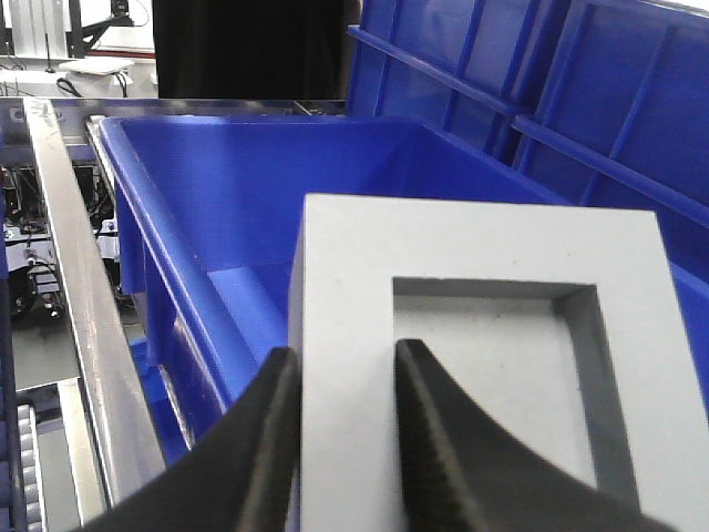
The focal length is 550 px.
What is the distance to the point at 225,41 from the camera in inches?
42.49

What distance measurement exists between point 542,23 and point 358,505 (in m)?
0.682

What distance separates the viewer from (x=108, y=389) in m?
0.347

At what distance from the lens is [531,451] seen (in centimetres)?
7.7

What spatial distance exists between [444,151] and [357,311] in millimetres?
495

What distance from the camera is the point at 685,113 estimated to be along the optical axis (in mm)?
537

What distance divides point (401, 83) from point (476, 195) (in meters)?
0.449

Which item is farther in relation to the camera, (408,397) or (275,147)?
(275,147)

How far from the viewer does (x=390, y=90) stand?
971 millimetres

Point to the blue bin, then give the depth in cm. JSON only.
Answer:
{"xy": [222, 188], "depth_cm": 53.6}

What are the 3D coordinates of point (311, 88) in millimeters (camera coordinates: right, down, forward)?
(-65, -328, 1163)

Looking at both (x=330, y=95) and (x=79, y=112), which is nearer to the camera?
(x=79, y=112)

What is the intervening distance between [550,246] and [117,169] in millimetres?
351

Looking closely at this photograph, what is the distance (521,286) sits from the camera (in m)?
0.132

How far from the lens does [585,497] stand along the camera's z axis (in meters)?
0.064

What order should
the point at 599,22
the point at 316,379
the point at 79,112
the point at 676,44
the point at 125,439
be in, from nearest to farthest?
the point at 316,379 < the point at 125,439 < the point at 676,44 < the point at 599,22 < the point at 79,112

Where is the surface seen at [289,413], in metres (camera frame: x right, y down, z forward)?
(-0.009, 0.030, 0.096)

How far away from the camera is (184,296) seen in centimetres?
28.3
